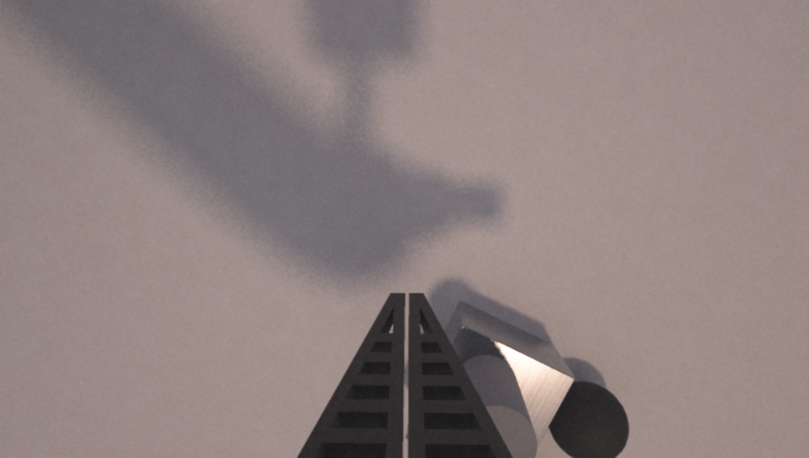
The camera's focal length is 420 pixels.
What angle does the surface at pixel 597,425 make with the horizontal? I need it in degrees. 24 deg
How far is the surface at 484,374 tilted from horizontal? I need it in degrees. 90 deg
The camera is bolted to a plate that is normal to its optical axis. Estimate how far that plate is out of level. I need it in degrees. 8 deg
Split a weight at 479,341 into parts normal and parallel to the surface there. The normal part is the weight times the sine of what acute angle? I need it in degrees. 90 deg
